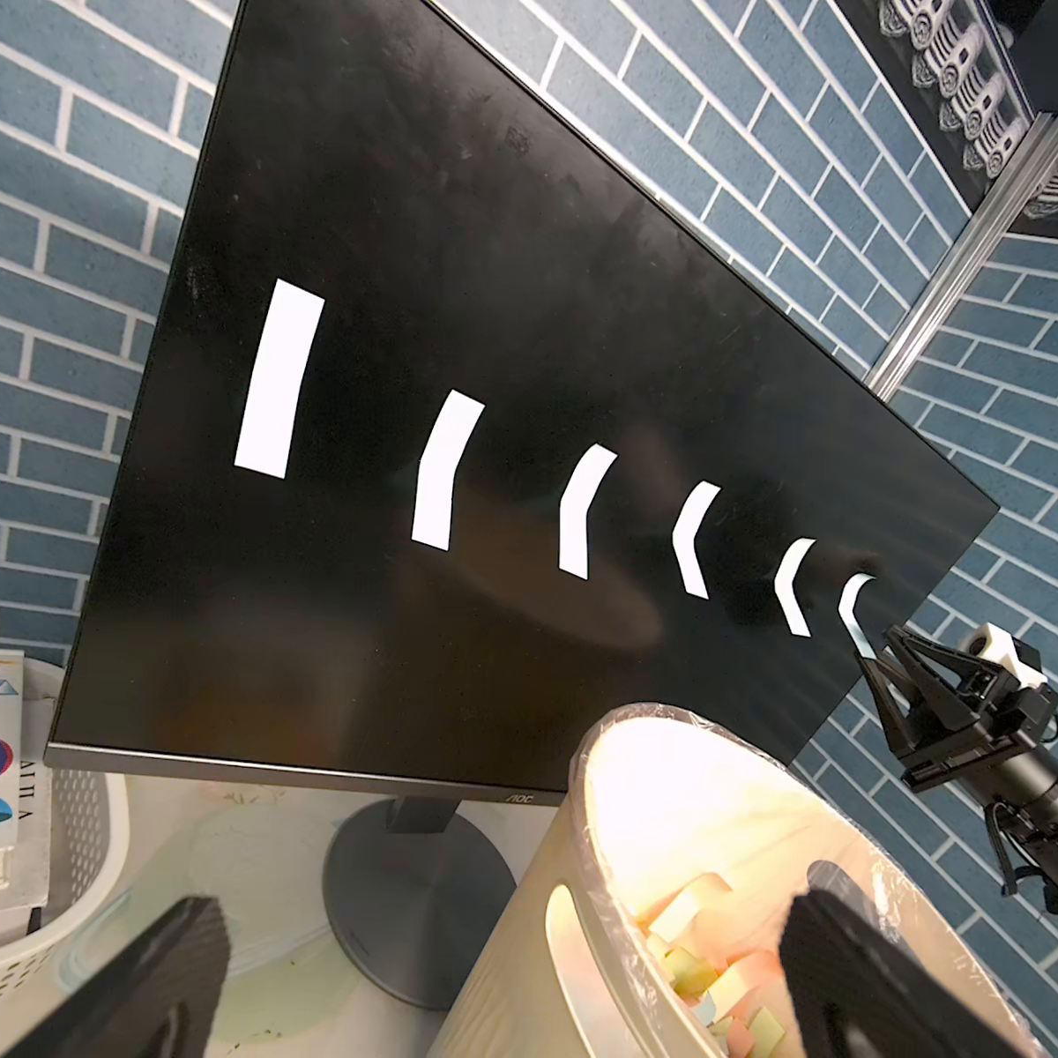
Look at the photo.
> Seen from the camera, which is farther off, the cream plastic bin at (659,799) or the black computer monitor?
the cream plastic bin
